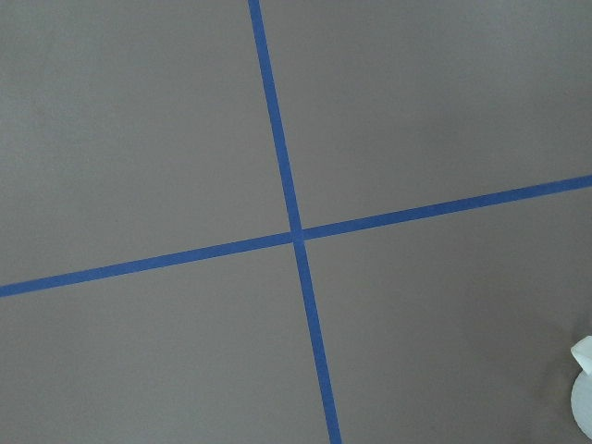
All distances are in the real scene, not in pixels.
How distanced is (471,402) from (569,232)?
0.170m

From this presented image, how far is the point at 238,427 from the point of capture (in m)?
0.374

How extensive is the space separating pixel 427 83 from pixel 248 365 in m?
0.296

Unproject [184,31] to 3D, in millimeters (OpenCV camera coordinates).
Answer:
(-103, -178, 396)

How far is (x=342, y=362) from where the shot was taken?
0.374 meters

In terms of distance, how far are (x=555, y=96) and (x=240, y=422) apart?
0.398 metres

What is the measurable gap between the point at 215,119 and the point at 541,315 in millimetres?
333

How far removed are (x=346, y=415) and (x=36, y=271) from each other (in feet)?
0.999

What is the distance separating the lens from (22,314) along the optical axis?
38.7cm

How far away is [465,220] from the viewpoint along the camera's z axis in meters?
0.376

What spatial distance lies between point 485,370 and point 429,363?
47 mm

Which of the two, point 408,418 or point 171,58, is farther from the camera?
point 171,58

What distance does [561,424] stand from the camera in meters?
0.364

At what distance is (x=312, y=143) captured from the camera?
386 mm

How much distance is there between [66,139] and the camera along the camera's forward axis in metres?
0.395

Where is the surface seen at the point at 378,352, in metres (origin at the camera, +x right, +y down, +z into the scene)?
(0.071, 0.111, 0.373)

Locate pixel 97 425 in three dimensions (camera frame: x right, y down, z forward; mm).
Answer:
(-176, 178, 379)

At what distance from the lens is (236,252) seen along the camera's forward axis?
38.2cm

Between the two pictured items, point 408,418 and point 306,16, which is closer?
point 408,418

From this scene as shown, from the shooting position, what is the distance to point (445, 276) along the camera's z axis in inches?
14.74
